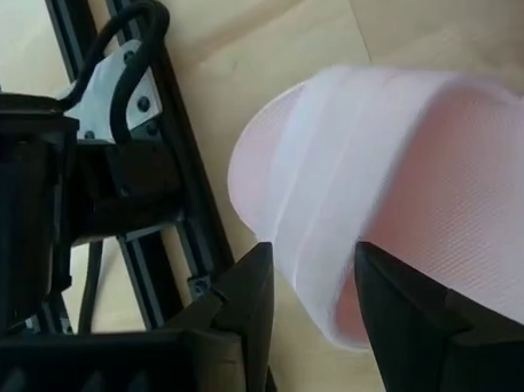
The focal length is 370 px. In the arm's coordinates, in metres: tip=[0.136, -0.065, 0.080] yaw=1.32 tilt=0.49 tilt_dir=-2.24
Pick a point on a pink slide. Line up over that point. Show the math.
Pink slide: pixel (461, 186)
Going straight down, the gripper lands at: (377, 202)
Error right in the image ≈ 0.038 m
Error up in the image ≈ 0.015 m
Image right, in the arm's axes = (cos(yaw), sin(yaw)) = (cos(1.32), sin(1.32)) = (0.248, 0.969)
Image up, in the arm's axes = (-sin(yaw), cos(yaw)) = (-0.969, 0.248)
Move = error right · image right + error up · image up = 0.038 · (0.248, 0.969) + 0.015 · (-0.969, 0.248) = (-0.005, 0.041) m
Goal = tip + move = (0.136, -0.065) + (-0.005, 0.041) = (0.131, -0.024) m
Length of the move = √((-0.005)² + 0.041²) = 0.041 m
Lined up before moving (within 0.02 m)? 0.041 ≥ 0.02, so no
